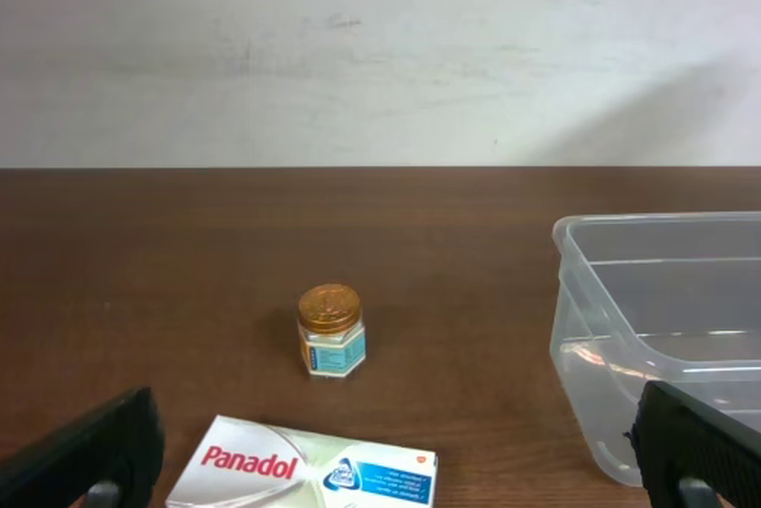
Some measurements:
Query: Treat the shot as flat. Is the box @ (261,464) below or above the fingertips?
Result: The box @ (261,464) appears below the fingertips in the shot.
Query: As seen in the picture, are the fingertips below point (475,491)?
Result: No.
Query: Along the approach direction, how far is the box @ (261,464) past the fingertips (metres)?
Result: 0.094 m or so.
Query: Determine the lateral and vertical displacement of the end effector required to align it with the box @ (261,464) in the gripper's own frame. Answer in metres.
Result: Go 0.068 m left and 0.132 m down.
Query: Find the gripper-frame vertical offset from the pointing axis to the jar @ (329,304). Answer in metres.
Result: The gripper should go 0.102 m down.
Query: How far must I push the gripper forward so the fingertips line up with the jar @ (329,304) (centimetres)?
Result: 18.8 cm from the fingertips.
